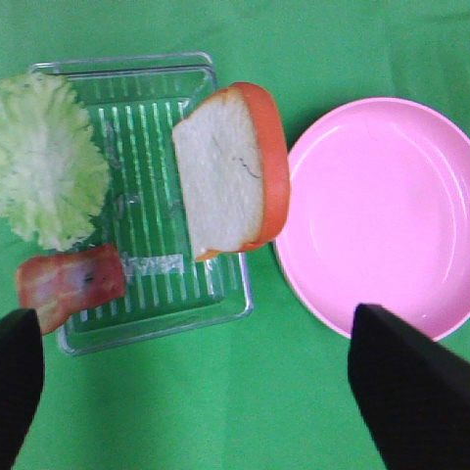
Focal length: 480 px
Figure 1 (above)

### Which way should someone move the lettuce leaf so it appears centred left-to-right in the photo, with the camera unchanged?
right

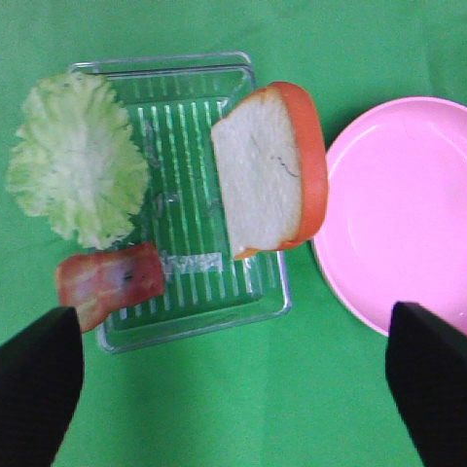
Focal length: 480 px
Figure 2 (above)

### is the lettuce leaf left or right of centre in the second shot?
left

